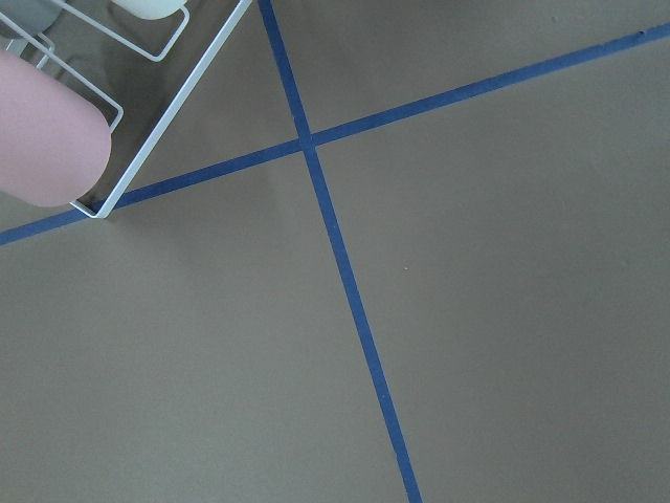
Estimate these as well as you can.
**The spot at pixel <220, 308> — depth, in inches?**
Approx. 15.2 in.

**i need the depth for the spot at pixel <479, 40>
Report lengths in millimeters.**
Approx. 371 mm.

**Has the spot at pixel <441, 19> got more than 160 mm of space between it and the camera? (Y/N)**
Y.

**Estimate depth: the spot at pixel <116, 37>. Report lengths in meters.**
Approx. 0.338 m.

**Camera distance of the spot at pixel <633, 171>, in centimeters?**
Approx. 37.0 cm.

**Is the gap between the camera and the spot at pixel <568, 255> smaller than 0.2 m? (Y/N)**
N.

